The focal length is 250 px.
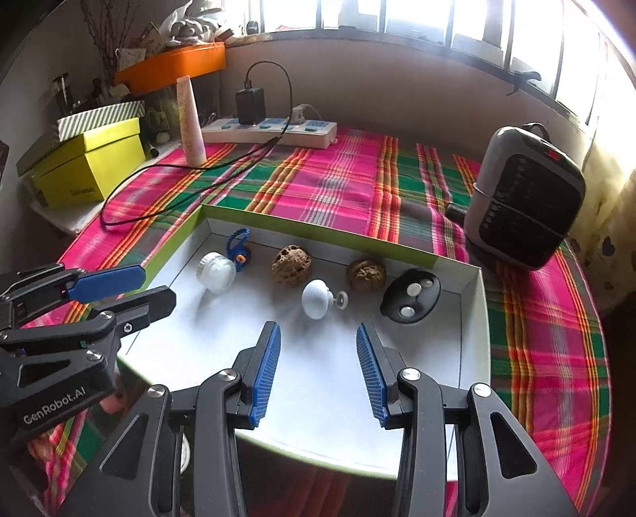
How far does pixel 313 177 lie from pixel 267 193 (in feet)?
0.209

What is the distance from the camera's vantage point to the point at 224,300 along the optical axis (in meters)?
0.176

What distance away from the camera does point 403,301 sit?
160mm

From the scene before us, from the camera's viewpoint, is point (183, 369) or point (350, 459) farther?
point (183, 369)

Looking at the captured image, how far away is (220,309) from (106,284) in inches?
3.44

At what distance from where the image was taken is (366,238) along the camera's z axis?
0.172m

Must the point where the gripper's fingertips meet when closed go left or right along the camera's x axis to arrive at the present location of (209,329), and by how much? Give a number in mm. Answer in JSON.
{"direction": "left", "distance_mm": 78}

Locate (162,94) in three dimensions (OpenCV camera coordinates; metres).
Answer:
(-0.333, -0.373, 0.352)

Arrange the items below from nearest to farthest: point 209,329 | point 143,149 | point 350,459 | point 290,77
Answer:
1. point 350,459
2. point 209,329
3. point 143,149
4. point 290,77

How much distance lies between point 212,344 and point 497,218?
26.1cm

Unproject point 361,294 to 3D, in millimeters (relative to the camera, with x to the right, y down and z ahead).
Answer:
(34, 20, 180)

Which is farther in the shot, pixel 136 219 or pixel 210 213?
pixel 136 219

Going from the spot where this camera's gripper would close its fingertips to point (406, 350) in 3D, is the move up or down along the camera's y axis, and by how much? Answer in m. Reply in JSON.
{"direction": "down", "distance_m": 0.020}

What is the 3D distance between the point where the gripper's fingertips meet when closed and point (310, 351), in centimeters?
3.1

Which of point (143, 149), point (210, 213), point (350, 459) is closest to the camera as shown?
point (350, 459)

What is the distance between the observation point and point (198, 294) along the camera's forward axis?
0.179 meters

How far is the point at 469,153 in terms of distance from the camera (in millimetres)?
414

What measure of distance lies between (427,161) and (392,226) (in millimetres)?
209

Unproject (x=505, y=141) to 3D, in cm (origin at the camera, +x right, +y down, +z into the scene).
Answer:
(16.1, -10.6, 14.0)

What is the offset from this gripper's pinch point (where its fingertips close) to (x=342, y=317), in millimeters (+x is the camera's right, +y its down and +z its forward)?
(18, -1, 40)

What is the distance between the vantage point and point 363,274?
0.165 meters

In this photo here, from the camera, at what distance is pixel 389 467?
0.102 metres

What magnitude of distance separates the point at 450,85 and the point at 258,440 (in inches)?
23.07

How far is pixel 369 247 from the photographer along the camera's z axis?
17.7cm

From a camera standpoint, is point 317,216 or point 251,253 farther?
point 317,216

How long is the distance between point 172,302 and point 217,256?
0.056 metres

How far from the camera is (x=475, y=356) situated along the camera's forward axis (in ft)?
0.417
